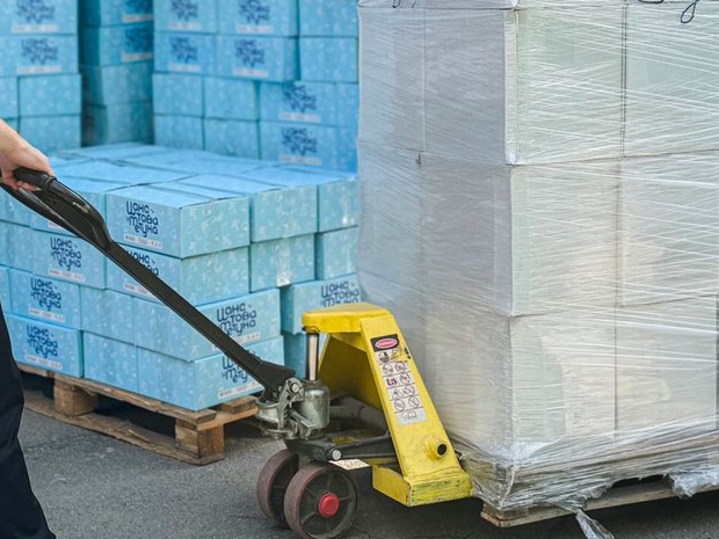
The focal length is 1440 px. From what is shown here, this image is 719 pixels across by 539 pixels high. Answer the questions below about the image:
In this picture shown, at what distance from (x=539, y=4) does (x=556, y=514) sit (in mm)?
1386

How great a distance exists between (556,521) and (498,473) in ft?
1.54

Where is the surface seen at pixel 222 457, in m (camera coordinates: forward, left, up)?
(4.90, 0.47, -0.64)

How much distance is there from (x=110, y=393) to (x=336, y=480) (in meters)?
1.27

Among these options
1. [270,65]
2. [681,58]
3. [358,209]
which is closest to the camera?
[681,58]

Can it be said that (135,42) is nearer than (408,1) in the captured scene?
No

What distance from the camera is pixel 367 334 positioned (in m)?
4.06

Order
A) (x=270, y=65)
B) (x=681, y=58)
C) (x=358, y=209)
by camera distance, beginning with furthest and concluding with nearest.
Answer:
(x=270, y=65) → (x=358, y=209) → (x=681, y=58)

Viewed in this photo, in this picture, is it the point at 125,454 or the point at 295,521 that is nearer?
the point at 295,521

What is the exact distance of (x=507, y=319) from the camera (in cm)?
388

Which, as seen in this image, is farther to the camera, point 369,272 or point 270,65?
point 270,65

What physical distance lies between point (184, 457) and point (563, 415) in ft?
4.72

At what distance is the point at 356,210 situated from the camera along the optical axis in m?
5.42

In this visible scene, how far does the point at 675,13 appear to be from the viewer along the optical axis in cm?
399

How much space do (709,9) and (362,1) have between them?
3.37 ft

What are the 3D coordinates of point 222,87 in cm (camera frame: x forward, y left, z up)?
(605, 58, 77)

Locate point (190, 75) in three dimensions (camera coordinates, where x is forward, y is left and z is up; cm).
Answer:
(618, 73, 84)

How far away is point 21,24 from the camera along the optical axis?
601 centimetres

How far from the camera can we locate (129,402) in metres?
5.08

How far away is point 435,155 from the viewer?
4.06 metres

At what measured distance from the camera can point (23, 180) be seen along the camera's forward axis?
3.49 meters

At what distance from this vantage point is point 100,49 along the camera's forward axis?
20.9ft

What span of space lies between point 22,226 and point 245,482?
53.7 inches
